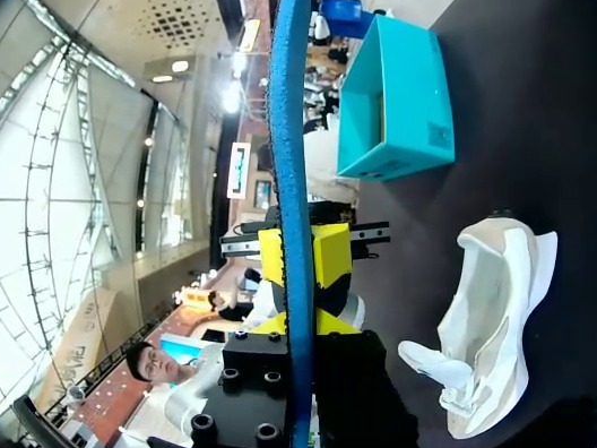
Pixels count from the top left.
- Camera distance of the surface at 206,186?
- 676.4 cm.
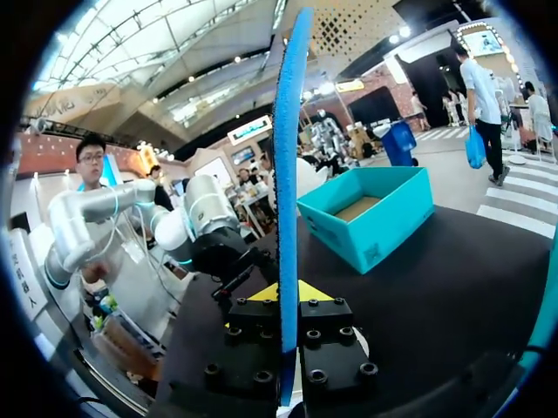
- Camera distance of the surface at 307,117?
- 579.1 cm.
